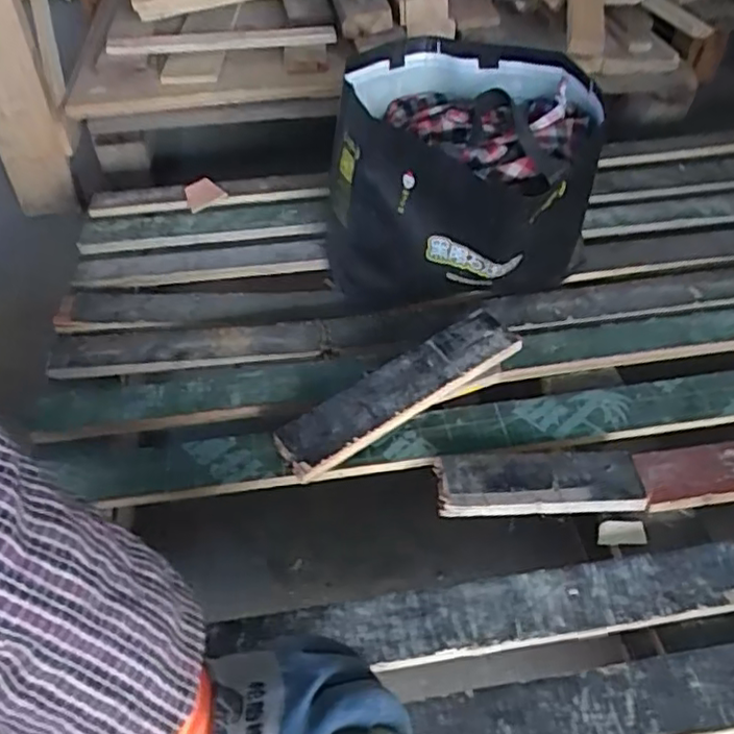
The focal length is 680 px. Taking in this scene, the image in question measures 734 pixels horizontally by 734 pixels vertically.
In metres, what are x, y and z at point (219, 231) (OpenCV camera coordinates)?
(-0.190, -0.174, 0.875)

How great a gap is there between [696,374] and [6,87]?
1119 millimetres

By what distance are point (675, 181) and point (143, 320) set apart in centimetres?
66.7

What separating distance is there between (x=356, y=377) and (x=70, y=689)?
0.404 m

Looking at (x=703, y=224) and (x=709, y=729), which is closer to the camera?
(x=709, y=729)

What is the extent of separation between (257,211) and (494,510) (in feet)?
1.718

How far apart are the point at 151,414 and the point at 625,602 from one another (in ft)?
1.485

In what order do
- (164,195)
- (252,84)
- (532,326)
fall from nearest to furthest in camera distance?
1. (532,326)
2. (164,195)
3. (252,84)

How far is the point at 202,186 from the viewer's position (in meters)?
0.928

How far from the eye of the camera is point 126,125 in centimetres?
102.7

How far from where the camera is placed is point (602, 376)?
2.210 ft

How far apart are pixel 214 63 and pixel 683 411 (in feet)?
2.716

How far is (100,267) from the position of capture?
0.840 metres

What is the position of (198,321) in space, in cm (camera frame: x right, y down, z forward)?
(-19.1, -5.1, 77.0)

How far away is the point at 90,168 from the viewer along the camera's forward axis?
1.158 meters

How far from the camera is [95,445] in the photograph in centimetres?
65.4

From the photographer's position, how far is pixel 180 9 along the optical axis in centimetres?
94.3

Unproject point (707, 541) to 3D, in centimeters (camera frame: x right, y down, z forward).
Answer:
(27.6, 14.2, 55.2)

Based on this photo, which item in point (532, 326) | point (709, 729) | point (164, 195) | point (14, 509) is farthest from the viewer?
point (164, 195)

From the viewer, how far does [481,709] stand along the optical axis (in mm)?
470

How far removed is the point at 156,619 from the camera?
0.336 metres

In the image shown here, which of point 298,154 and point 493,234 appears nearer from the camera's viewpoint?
point 493,234

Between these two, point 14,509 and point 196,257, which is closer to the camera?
point 14,509
